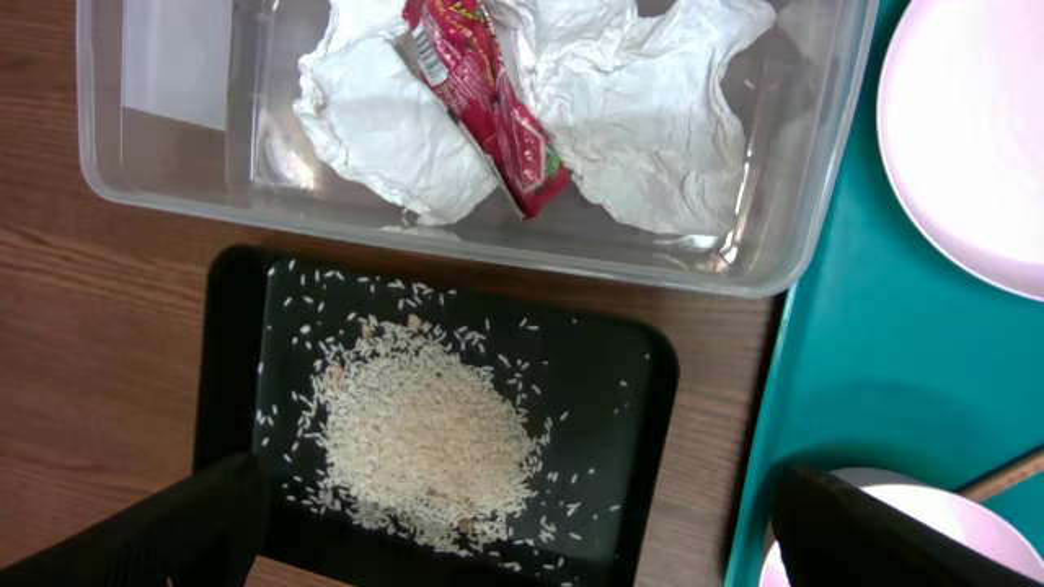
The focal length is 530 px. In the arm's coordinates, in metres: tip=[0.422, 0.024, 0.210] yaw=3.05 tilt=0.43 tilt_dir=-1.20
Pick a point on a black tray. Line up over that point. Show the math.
Black tray: pixel (599, 351)
Going straight down, the gripper lands at: (595, 326)
Offset right in the picture ≈ 0.003 m
Offset up in the picture ≈ -0.014 m
Picture right, in the arm's axes = (cos(yaw), sin(yaw)) = (cos(3.05), sin(3.05)) = (-0.996, 0.091)
Picture up, in the arm's axes = (-sin(yaw), cos(yaw)) = (-0.091, -0.996)
Move = offset right · picture right + offset up · picture up = 0.003 · (-0.996, 0.091) + (-0.014) · (-0.091, -0.996) = (-0.002, 0.014) m
Goal = tip + move = (0.422, 0.024) + (-0.002, 0.014) = (0.420, 0.038) m
Distance to move = √((-0.002)² + 0.014²) = 0.014 m
Lined up to begin with (within 0.02 m)? 0.014 < 0.02, so yes
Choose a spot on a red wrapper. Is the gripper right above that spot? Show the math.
Red wrapper: pixel (451, 26)
Going straight down, the gripper lands at: (595, 326)
Offset right in the picture ≈ -0.072 m
Offset up in the picture ≈ 0.155 m
Picture right, in the arm's axes = (cos(yaw), sin(yaw)) = (cos(3.05), sin(3.05)) = (-0.996, 0.091)
Picture up, in the arm's axes = (-sin(yaw), cos(yaw)) = (-0.091, -0.996)
Move = offset right · picture right + offset up · picture up = -0.072 · (-0.996, 0.091) + 0.155 · (-0.091, -0.996) = (0.058, -0.161) m
Goal = tip + move = (0.422, 0.024) + (0.058, -0.161) = (0.480, -0.137) m
Distance to move = √(0.058² + (-0.161)²) = 0.171 m
Lined up (within 0.02 m)? 0.171 ≥ 0.02, so no
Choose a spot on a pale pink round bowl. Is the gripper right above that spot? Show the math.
Pale pink round bowl: pixel (963, 74)
Going straight down, the gripper lands at: (595, 326)
Offset right in the picture ≈ 0.171 m
Offset up in the picture ≈ 0.127 m
Picture right, in the arm's axes = (cos(yaw), sin(yaw)) = (cos(3.05), sin(3.05)) = (-0.996, 0.091)
Picture up, in the arm's axes = (-sin(yaw), cos(yaw)) = (-0.091, -0.996)
Move = offset right · picture right + offset up · picture up = 0.171 · (-0.996, 0.091) + 0.127 · (-0.091, -0.996) = (-0.182, -0.111) m
Goal = tip + move = (0.422, 0.024) + (-0.182, -0.111) = (0.240, -0.087) m
Distance to move = √((-0.182)² + (-0.111)²) = 0.213 m
Lined up (within 0.02 m)? 0.213 ≥ 0.02, so no
